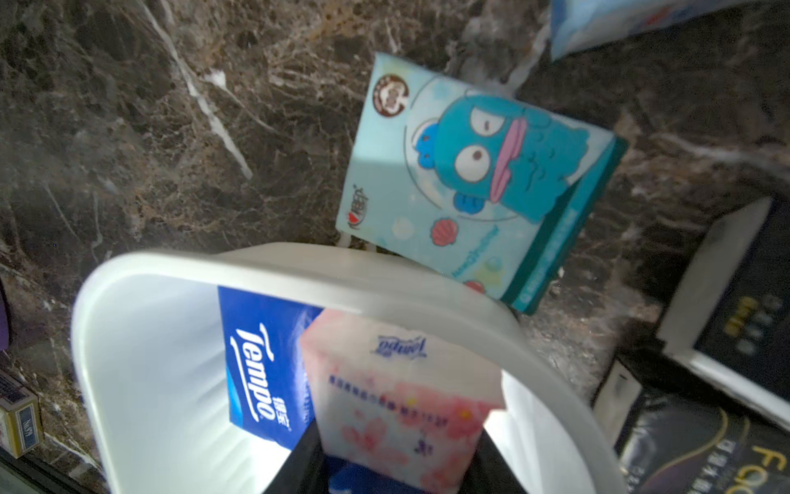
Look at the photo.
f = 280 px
I'd like the real length of the teal cartoon pack at column 470, row 179, please. Roughly is fine. Answer: Approximately 7cm
The marble table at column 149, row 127 or the black pack at column 706, row 449: which one is nearer the camera? Answer: The black pack
